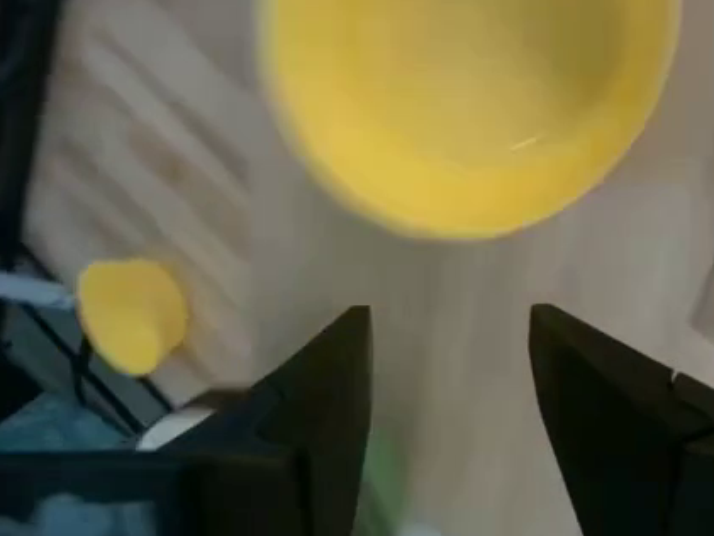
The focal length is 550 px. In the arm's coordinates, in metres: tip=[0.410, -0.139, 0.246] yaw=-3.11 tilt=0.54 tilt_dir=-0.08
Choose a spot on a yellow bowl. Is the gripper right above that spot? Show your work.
Yellow bowl: at (465, 143)
Where the gripper would land: (594, 217)
Gap right in the picture ≈ -0.035 m
Gap up in the picture ≈ 0.028 m
Picture right, in the arm's axes = (cos(yaw), sin(yaw)) = (cos(-3.11), sin(-3.11)) = (-1.000, -0.032)
Picture up, in the arm's axes = (-sin(yaw), cos(yaw)) = (0.032, -1.000)
Move = gap right × picture right + gap up × picture up = -0.035 × (-1.000, -0.032) + 0.028 × (0.032, -1.000) = (0.036, -0.027) m
Target = tip + move = (0.410, -0.139) + (0.036, -0.027) = (0.446, -0.166) m
Distance to move = √(0.036² + (-0.027)²) = 0.045 m
Lined up (within 0.02 m)? 0.045 ≥ 0.02, so no
